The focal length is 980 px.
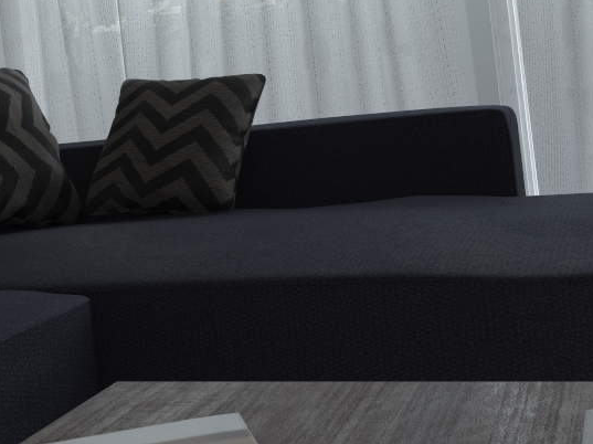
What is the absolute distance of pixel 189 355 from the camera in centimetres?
160

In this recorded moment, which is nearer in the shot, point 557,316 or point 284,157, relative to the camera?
point 557,316

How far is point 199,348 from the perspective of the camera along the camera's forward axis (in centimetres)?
159

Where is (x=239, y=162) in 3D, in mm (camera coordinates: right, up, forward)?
(-135, 139, 2297)

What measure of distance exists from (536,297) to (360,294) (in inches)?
10.0

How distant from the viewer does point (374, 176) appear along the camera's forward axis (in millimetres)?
2326

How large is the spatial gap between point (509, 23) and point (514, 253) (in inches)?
59.3

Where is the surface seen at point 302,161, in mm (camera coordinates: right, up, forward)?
(13, 146, 2376)

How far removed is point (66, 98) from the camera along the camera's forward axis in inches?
131

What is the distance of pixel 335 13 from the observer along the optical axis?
9.80 ft

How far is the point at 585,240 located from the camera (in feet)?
5.32

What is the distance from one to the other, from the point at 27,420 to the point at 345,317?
48 centimetres

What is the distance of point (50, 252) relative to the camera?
185cm

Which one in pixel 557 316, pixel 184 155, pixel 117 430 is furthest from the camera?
pixel 184 155

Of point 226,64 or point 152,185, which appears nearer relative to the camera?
point 152,185

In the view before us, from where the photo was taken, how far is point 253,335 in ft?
5.11

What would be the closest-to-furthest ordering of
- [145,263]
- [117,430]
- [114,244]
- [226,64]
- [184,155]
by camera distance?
[117,430] < [145,263] < [114,244] < [184,155] < [226,64]

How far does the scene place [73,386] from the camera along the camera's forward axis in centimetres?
152

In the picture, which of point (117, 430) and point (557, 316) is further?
point (557, 316)

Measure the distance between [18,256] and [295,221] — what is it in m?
0.53

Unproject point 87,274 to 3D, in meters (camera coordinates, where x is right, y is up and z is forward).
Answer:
(-0.36, -0.09, 1.69)

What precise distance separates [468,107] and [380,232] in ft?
2.21

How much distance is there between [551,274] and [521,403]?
2.36 ft
